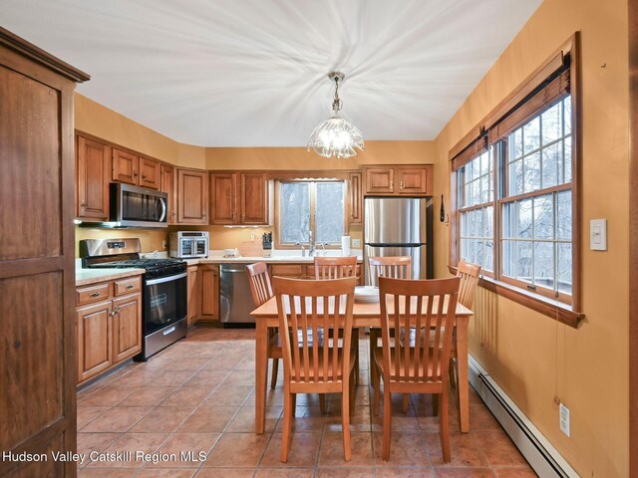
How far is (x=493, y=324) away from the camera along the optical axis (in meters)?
2.34

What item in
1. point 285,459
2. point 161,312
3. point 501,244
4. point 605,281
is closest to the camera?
point 605,281

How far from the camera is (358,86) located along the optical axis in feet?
8.84

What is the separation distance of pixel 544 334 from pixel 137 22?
2873 millimetres

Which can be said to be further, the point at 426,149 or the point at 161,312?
the point at 426,149

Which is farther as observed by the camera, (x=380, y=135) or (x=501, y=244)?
(x=380, y=135)

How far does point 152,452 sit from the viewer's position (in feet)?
6.12

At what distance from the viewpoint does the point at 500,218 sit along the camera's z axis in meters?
2.33

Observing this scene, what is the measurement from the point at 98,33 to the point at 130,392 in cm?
258

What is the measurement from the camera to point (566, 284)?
1.64 meters

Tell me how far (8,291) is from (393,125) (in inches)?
140

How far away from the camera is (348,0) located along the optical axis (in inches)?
67.9

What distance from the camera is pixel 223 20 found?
73.9 inches

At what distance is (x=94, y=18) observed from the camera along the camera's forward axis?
1.88 metres

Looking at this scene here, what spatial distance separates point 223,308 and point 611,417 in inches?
150

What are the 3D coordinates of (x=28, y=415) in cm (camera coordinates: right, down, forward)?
(-109, 66, 121)

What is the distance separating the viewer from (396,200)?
4109 mm

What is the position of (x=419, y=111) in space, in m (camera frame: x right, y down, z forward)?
(1.00, -1.28, 3.24)

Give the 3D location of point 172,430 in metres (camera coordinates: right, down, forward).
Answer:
(-0.93, 1.23, 2.07)

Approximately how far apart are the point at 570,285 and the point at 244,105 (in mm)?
2904

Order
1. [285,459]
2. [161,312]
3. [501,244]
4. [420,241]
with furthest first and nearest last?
[420,241] > [161,312] > [501,244] > [285,459]

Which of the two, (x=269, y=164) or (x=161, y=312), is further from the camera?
(x=269, y=164)

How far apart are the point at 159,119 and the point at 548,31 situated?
3.47 meters
